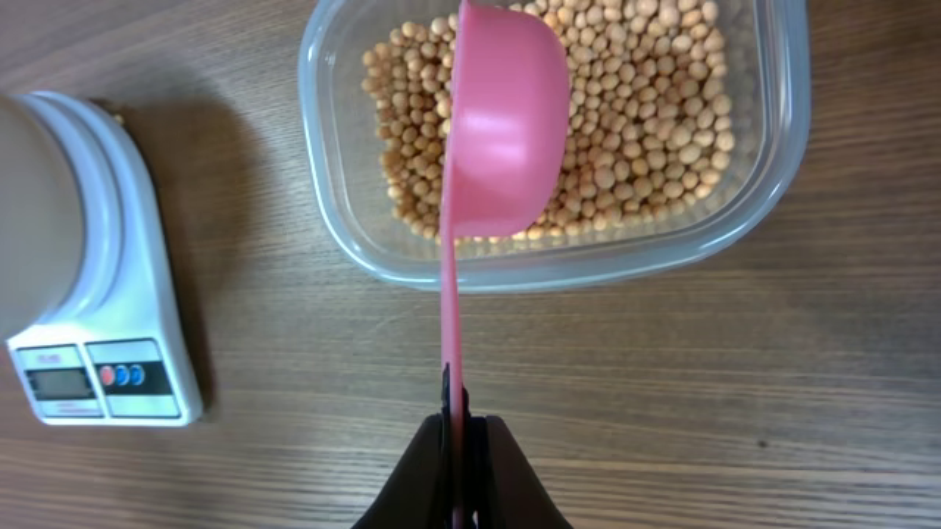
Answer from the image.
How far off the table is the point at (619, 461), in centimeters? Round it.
0
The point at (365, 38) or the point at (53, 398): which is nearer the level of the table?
point at (53, 398)
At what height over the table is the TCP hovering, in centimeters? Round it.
14
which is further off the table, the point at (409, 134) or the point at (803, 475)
point at (409, 134)
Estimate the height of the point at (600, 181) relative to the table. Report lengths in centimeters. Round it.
4
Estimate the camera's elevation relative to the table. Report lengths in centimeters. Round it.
23
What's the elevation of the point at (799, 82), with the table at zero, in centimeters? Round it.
7
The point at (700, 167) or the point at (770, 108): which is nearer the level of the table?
point at (700, 167)
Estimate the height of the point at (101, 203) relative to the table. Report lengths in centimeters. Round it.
4
